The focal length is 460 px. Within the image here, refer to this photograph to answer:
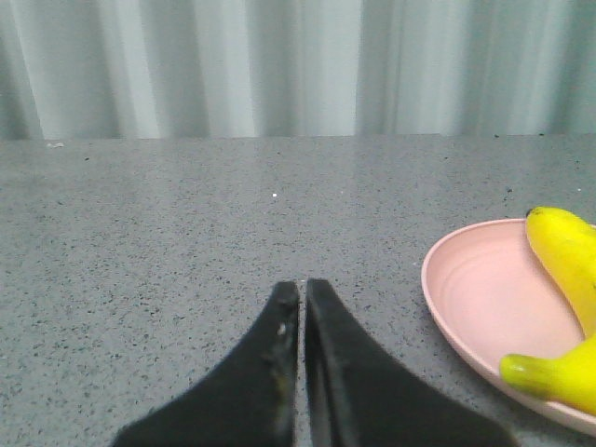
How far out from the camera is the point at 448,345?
0.29 metres

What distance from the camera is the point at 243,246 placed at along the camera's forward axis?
40.3cm

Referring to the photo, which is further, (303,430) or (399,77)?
(399,77)

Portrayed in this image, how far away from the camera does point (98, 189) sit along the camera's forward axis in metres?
0.52

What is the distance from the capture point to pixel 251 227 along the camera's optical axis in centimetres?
43.4

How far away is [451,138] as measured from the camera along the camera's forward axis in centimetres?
66.9

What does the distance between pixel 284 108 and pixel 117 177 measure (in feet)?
0.86

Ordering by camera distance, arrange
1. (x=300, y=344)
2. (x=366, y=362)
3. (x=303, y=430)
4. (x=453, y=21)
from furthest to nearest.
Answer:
1. (x=453, y=21)
2. (x=300, y=344)
3. (x=303, y=430)
4. (x=366, y=362)

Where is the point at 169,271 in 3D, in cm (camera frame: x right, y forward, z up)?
(-10.3, 37.0, -5.3)

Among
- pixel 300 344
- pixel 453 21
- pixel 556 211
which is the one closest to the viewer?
pixel 300 344

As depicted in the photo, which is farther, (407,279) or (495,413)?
(407,279)

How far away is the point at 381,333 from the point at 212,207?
0.24 metres

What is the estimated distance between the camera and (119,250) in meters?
0.40

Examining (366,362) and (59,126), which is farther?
(59,126)

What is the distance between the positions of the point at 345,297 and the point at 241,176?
258 millimetres

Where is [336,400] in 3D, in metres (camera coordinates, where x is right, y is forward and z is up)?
(0.005, 0.063, -0.027)

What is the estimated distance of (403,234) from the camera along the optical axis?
1.379 feet

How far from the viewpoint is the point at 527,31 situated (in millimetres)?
623

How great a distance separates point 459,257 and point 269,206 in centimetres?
19.9

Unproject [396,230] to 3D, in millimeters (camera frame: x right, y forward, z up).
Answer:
(91, 426, -24)

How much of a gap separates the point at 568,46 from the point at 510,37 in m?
0.07

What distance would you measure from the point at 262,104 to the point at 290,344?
619mm

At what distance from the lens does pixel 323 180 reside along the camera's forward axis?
1.758 ft
